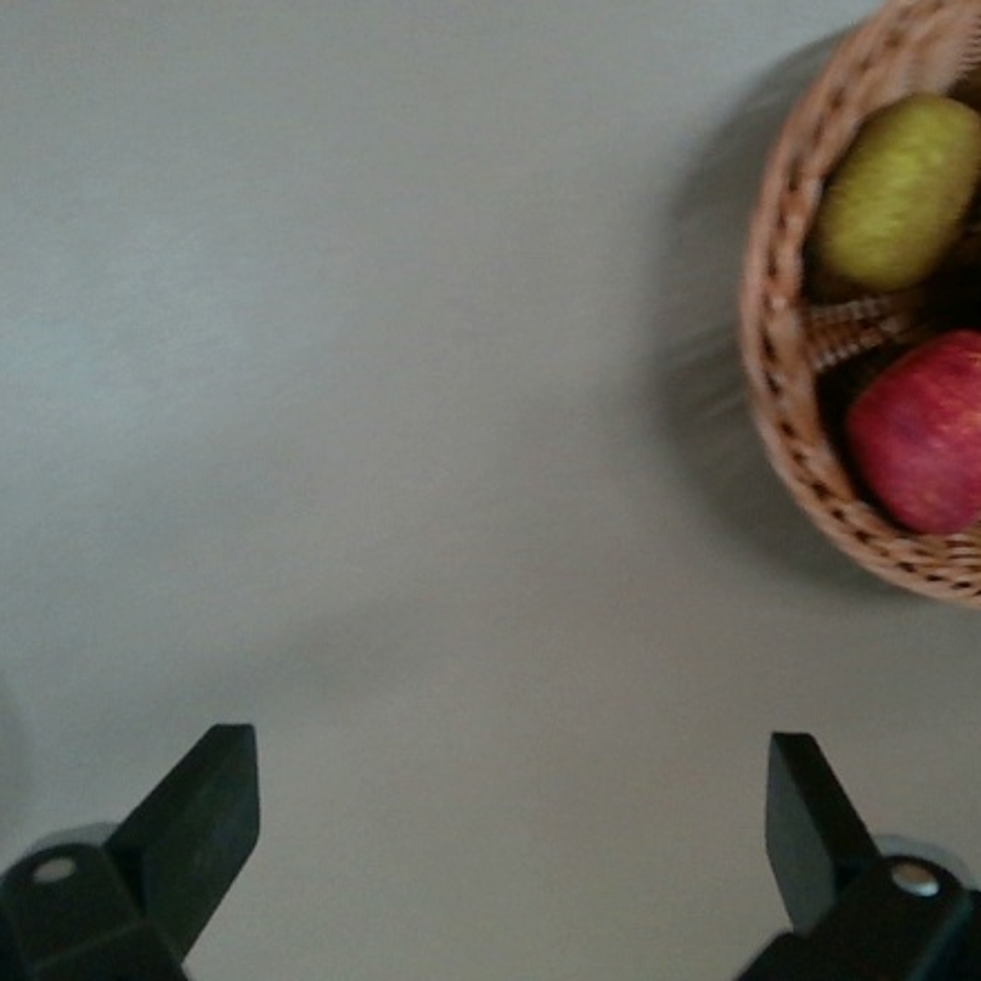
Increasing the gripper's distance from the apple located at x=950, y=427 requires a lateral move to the left.
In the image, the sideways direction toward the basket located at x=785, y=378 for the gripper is right.
